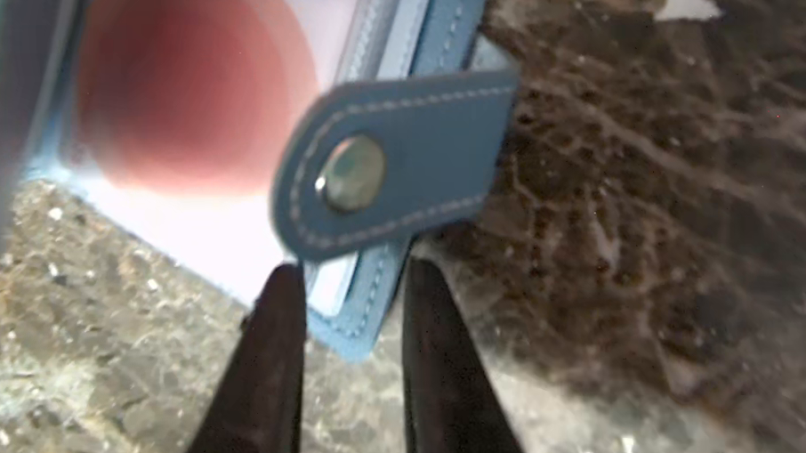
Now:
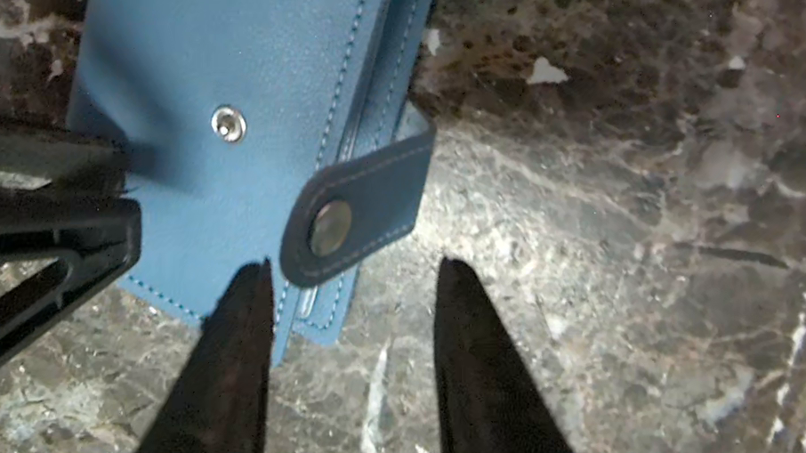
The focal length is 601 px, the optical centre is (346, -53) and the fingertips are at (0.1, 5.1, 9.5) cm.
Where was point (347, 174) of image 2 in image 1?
[377, 100]
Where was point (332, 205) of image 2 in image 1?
[354, 142]
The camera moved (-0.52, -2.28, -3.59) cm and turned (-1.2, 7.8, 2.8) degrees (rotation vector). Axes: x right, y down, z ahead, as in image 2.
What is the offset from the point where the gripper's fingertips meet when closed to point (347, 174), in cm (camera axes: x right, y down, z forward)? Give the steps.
In image 1: (377, 100)
Lens distortion: small, but non-square pixels can throw off triangulation
Depth ≈ 11.0 cm
Right of the camera ≈ 0.0 cm
Down from the camera ≈ 3.9 cm
From the fingertips = (right, down, depth) - fingertips = (0.0, 3.9, 11.0) - (0.1, 5.1, 9.5) = (-0.1, -1.2, 1.5) cm
Would closing now pinch that exact spot? no
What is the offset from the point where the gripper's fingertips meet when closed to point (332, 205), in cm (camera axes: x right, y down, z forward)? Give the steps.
In image 1: (354, 142)
Lens distortion: small, but non-square pixels can throw off triangulation
Depth ≈ 10.7 cm
Right of the camera ≈ -0.2 cm
Down from the camera ≈ 4.3 cm
From the fingertips = (right, down, depth) - fingertips = (-0.2, 4.3, 10.7) - (0.1, 5.1, 9.5) = (-0.3, -0.8, 1.2) cm
Would closing now pinch that exact spot? maybe
